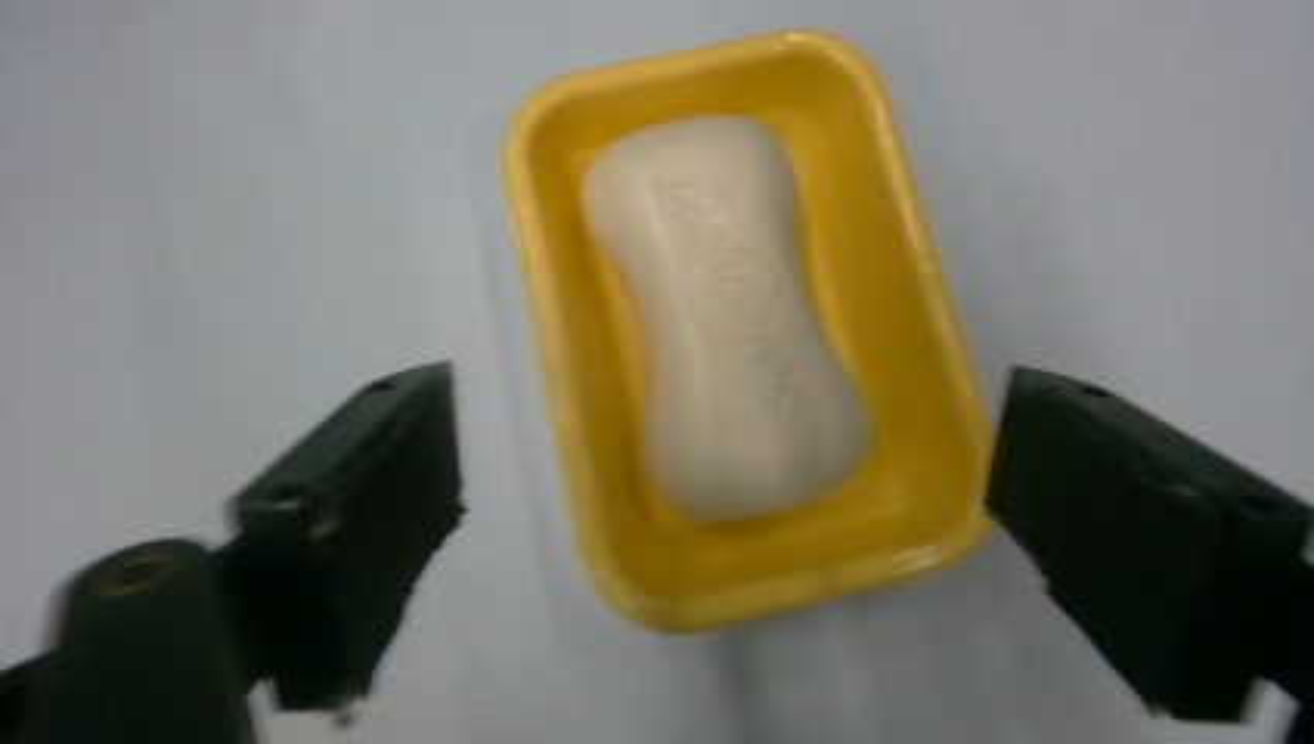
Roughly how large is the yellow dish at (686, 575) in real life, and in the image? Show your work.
Physical span ≈ 12.9 cm
Edge pixels: (692, 49), (806, 602)
Span in the image = √((806 − 692)² + (602 − 49)²) = 565 px
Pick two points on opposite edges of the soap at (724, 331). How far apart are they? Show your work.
Physical span ≈ 8.9 cm
Edge pixels: (660, 124), (779, 509)
Span in the image = √((779 − 660)² + (509 − 124)²) = 403 px
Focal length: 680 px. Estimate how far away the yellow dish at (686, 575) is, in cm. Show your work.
Depth = focal length × physical span ÷ span in the image = 680 × 12.9 ÷ 565 = 15.5 cm
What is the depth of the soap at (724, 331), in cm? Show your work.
Depth = focal length × physical span ÷ span in the image = 680 × 8.9 ÷ 403 = 15.0 cm
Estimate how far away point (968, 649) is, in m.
0.176
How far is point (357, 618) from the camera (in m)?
0.068
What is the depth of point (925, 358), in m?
0.156
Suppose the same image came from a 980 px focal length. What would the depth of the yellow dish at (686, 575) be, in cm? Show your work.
Depth = focal length × physical span ÷ span in the image = 980 × 12.9 ÷ 565 = 22.4 cm
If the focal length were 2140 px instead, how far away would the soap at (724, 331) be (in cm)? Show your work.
Depth = focal length × physical span ÷ span in the image = 2140 × 8.9 ÷ 403 = 47.3 cm
